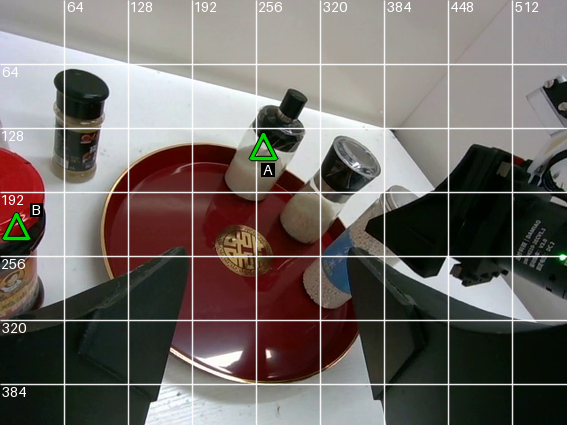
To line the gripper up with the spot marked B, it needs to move 119 millimetres to the left.
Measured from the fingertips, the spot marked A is 258 millimetres away.
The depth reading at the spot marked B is 162 millimetres.
